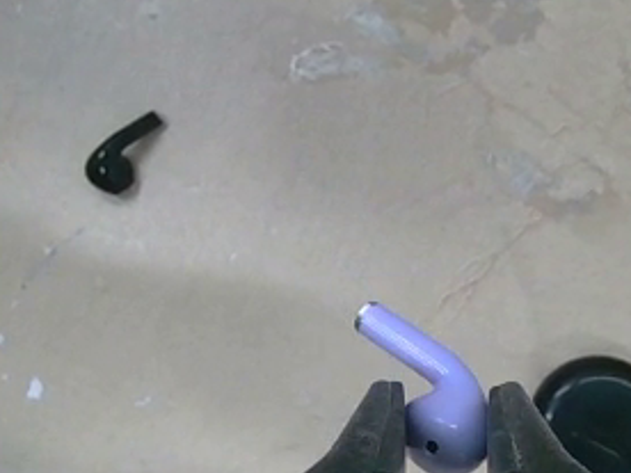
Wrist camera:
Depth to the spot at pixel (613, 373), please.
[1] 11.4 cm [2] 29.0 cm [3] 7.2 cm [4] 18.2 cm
2
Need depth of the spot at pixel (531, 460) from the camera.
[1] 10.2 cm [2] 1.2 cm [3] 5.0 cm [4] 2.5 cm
1
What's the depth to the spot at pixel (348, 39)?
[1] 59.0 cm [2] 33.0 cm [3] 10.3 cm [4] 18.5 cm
2
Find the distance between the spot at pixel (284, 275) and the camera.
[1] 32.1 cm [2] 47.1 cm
1
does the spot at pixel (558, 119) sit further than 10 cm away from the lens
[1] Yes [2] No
1
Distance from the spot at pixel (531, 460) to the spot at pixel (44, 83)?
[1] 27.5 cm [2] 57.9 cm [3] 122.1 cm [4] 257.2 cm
1
